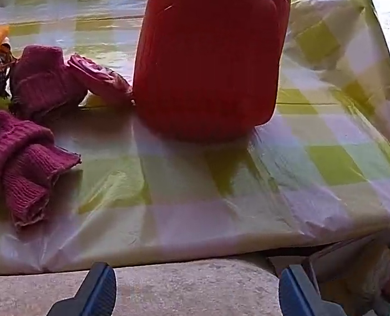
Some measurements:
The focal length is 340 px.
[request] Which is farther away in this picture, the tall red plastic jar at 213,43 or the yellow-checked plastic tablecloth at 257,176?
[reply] yellow-checked plastic tablecloth
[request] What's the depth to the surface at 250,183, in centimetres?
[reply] 29
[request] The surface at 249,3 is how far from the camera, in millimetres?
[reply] 233
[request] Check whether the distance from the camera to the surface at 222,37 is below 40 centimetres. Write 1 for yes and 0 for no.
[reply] 1
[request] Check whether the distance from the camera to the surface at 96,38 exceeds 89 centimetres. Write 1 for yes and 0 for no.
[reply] 0
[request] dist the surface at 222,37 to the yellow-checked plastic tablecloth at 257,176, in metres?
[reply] 0.12
